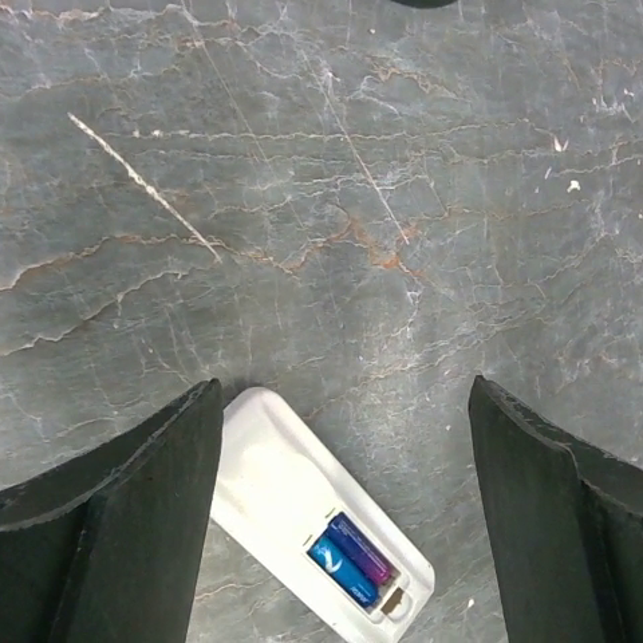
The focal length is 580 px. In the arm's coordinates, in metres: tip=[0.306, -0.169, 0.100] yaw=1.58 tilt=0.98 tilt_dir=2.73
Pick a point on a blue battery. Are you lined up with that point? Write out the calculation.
Blue battery: pixel (323, 552)
Where the gripper would land if it went straight down: (229, 369)
Error right in the picture ≈ 0.032 m
Error up in the picture ≈ -0.073 m
Picture right, in the arm's axes = (cos(yaw), sin(yaw)) = (cos(1.58), sin(1.58)) = (-0.009, 1.000)
Picture up, in the arm's axes = (-sin(yaw), cos(yaw)) = (-1.000, -0.009)
Move = error right × picture right + error up × picture up = 0.032 × (-0.009, 1.000) + (-0.073) × (-1.000, -0.009) = (0.073, 0.033) m
New position = tip + move = (0.306, -0.169) + (0.073, 0.033) = (0.379, -0.136) m
Length of the move = √(0.073² + 0.033²) = 0.080 m
Lined up (within 0.02 m)? 0.080 ≥ 0.02, so no
